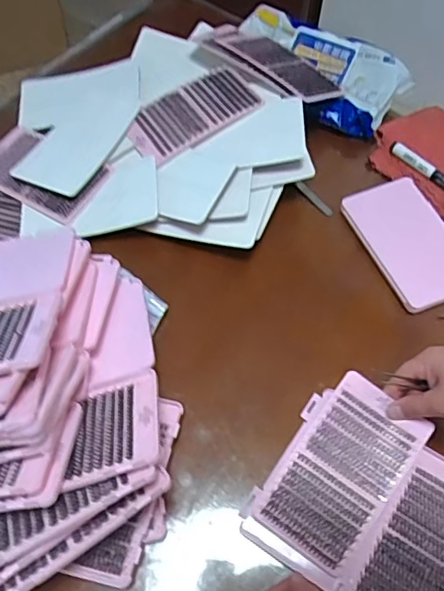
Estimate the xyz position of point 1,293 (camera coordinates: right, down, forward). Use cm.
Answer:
(-23.7, -0.1, 58.7)

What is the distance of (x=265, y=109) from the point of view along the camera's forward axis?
28.31 inches

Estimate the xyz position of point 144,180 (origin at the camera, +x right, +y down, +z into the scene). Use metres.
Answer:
(-0.095, -0.140, 0.679)

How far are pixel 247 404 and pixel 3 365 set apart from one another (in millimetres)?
266

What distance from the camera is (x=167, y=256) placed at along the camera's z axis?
67.2 centimetres

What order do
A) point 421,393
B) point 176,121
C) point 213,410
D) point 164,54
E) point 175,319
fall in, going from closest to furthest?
point 421,393 < point 213,410 < point 175,319 < point 176,121 < point 164,54

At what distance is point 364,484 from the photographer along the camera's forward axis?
1.633 ft

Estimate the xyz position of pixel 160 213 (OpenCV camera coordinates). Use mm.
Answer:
(-73, -97, 656)

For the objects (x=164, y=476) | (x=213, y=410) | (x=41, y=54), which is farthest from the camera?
(x=41, y=54)

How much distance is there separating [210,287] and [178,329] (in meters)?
0.070

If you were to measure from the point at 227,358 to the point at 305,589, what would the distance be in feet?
0.851

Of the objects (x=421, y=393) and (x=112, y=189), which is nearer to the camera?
(x=421, y=393)

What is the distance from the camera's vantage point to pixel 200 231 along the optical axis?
2.141ft

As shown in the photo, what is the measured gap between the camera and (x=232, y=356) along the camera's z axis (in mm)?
620

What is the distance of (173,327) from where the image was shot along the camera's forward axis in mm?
628

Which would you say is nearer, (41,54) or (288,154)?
(288,154)

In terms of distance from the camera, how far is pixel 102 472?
1.414 feet

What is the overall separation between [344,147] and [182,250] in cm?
30.8

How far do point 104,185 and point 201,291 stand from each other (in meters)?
0.182

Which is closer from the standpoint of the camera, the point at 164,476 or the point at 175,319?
the point at 164,476

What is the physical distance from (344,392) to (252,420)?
108mm

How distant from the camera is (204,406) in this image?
57.5 centimetres

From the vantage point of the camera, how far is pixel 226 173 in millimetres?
680
